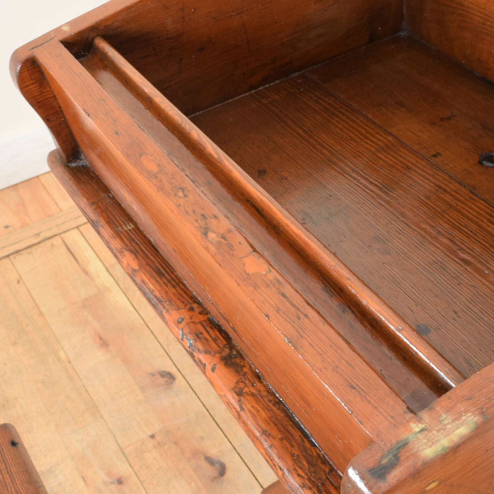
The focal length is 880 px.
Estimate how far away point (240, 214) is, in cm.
86.0
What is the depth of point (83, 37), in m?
1.077
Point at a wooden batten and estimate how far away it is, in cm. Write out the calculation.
Pixel: (222, 289)
Opposite edges: (35, 52), (382, 443)
Size in the image = √((382 - 35)² + (443 - 52)²) = 523 px
Actual size ≈ 48.0 cm
Distance = focal length · actual size / size in the image = 880 · 48.0 / 523 = 80.8 cm
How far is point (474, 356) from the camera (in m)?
0.912
